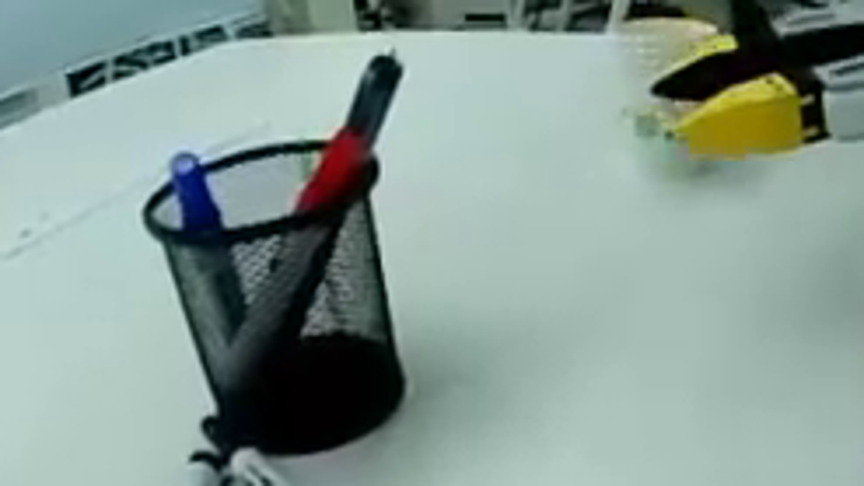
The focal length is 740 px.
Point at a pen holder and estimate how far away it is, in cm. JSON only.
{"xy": [278, 284], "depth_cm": 24.3}
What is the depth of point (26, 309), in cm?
43.8
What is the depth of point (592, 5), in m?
2.19
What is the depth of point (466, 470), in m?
0.26
